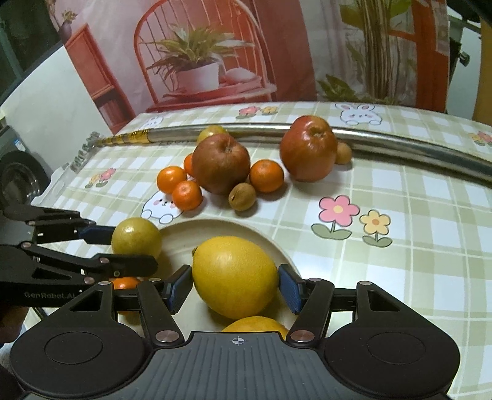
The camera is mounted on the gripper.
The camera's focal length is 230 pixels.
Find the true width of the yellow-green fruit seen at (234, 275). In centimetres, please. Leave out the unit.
5.4
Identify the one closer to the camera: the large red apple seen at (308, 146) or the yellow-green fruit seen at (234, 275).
yellow-green fruit
